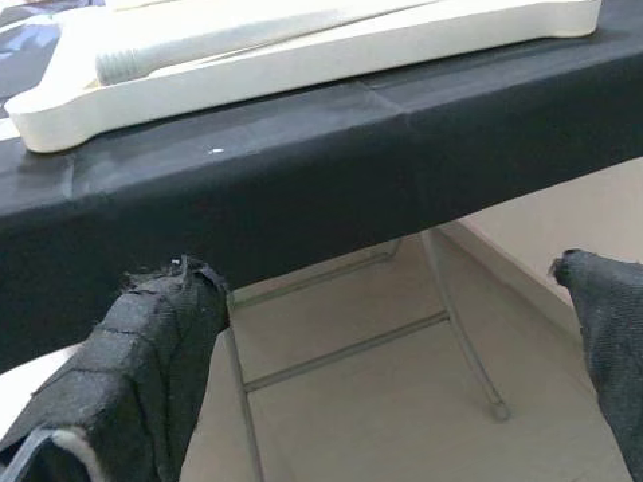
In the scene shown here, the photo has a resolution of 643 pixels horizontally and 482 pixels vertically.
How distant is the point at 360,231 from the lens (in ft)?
1.492

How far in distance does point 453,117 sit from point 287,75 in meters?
0.153

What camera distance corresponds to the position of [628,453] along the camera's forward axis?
0.077 m

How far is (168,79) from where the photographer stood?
46.4 cm

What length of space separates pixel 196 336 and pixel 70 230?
1.119ft

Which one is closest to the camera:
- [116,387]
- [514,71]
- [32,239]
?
[116,387]

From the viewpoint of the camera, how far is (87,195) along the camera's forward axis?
1.285ft

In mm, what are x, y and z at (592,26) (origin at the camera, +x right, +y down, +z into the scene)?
(267, -212, 516)

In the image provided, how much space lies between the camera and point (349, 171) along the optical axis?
42.7 centimetres

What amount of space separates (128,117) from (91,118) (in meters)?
0.028

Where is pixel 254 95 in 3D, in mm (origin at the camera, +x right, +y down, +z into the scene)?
(-59, -129, 489)

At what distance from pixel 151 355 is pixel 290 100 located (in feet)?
1.413

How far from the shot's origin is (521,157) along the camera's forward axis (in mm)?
468

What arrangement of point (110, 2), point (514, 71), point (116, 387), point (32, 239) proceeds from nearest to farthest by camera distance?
point (116, 387) < point (32, 239) < point (514, 71) < point (110, 2)

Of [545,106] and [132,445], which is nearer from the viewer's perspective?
[132,445]

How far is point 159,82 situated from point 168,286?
16.34 inches

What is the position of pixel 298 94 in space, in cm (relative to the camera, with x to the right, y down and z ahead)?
(-2.0, -13.1, 48.8)

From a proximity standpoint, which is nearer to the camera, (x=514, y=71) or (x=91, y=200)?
(x=91, y=200)

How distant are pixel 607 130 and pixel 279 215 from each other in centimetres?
31.1

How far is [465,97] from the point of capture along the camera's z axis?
0.437 meters

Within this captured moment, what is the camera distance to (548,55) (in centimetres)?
49.2

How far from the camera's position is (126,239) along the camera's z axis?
406mm

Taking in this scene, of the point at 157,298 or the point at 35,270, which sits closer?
the point at 157,298
